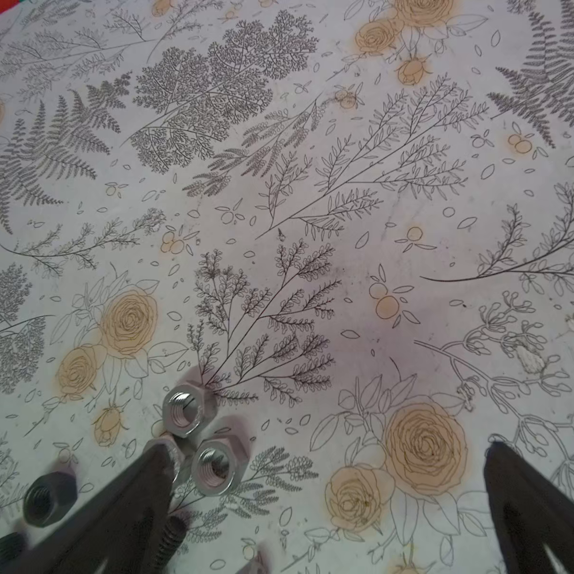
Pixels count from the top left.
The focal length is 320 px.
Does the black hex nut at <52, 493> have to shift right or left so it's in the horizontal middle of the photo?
Right

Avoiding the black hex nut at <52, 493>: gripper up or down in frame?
Up

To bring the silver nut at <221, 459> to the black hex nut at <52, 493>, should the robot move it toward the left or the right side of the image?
Left

